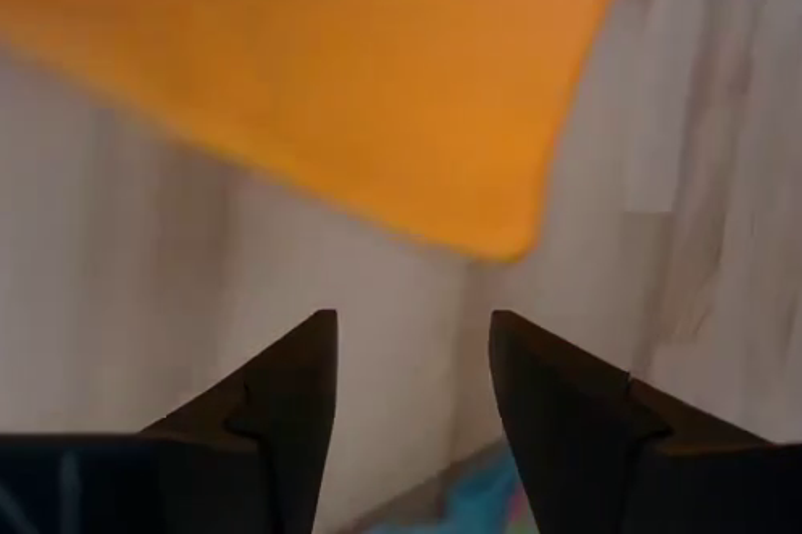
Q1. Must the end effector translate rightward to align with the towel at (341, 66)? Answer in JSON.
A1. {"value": false}

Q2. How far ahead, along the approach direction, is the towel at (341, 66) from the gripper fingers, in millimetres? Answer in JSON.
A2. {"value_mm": 125}

